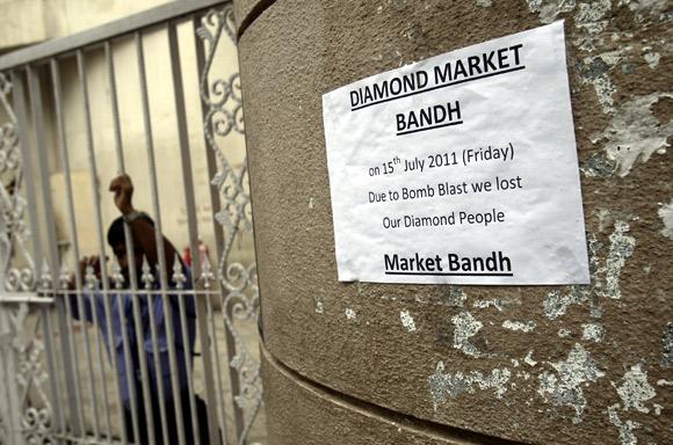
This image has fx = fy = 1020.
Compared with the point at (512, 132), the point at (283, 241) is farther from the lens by 25 cm.
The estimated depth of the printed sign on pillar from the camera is 110 cm.
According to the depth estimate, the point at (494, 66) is 108 cm from the camera.
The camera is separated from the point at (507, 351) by 109 cm.
